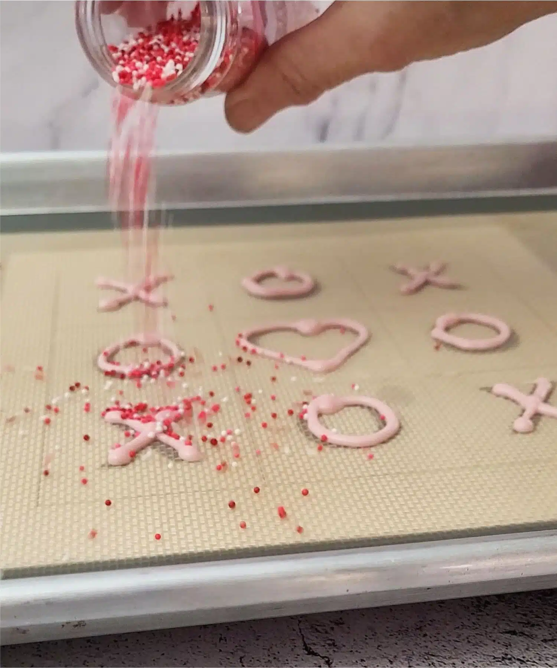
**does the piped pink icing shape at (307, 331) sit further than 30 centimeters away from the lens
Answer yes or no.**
Yes.

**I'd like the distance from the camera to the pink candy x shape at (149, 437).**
45.6 centimeters.

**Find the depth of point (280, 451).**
45.2 centimeters.

